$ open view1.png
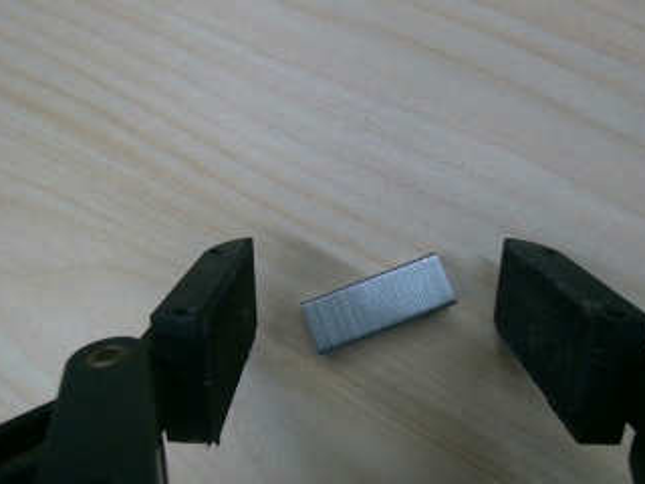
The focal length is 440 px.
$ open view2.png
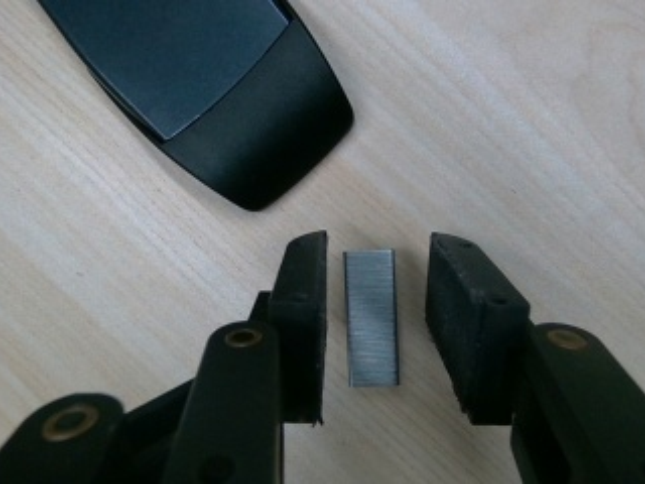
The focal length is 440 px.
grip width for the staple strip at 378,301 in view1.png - 1.2 centimeters
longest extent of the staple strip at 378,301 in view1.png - 3.3 centimeters
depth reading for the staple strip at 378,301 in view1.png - 9.9 centimeters
